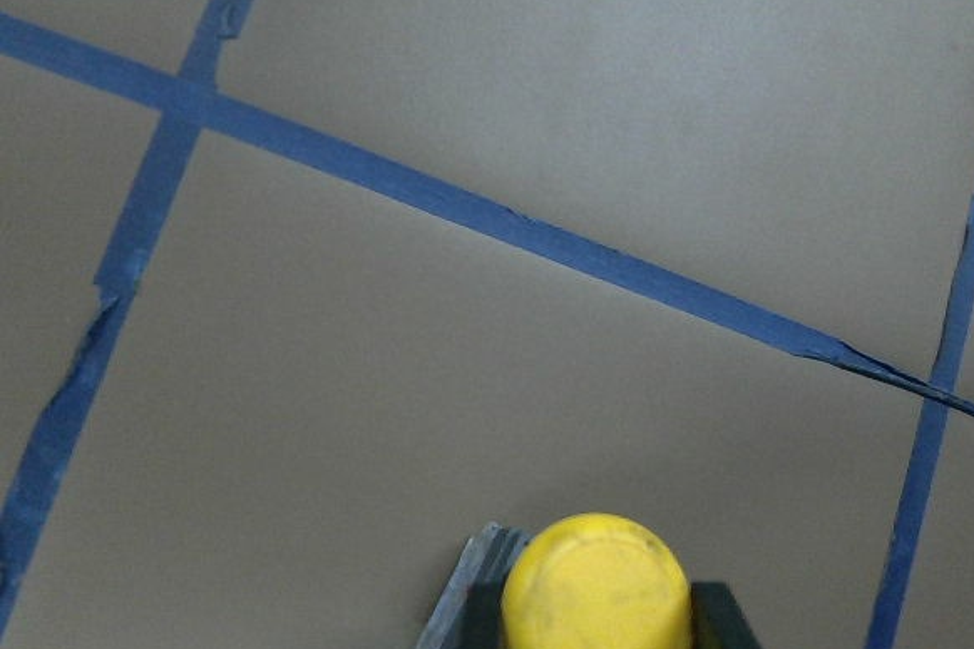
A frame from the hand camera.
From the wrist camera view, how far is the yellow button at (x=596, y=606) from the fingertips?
16 mm
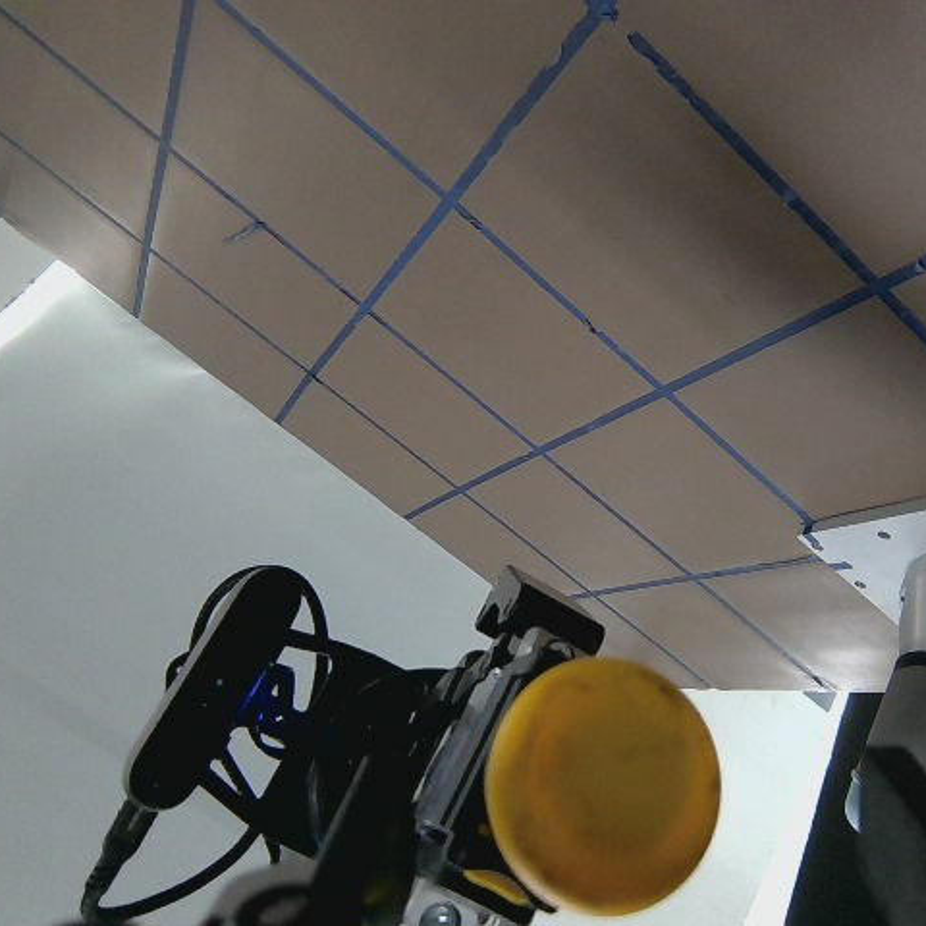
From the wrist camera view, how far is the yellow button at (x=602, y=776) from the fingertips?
37 mm
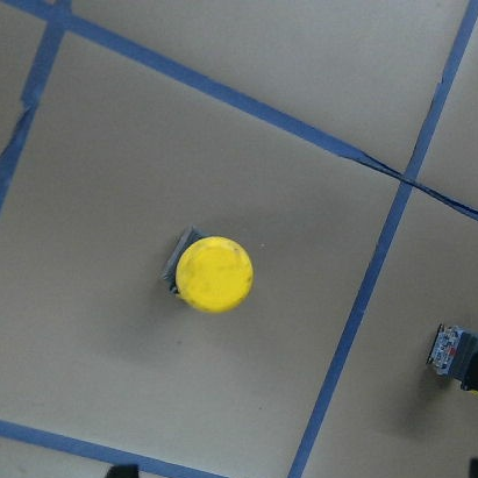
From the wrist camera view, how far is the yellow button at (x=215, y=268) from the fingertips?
127 mm
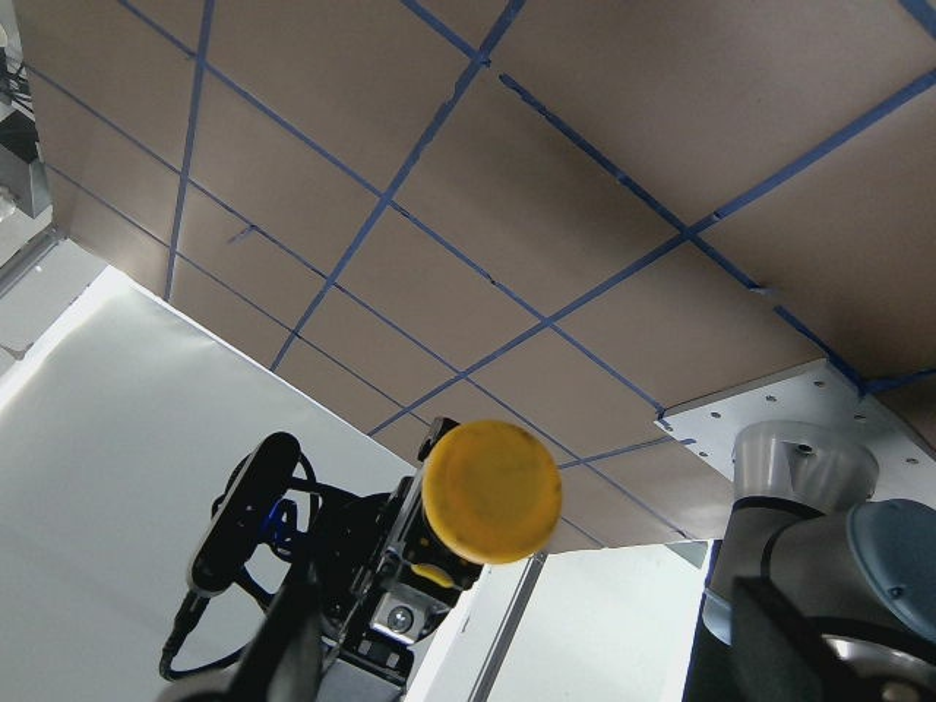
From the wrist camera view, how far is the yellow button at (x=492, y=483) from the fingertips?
27 mm
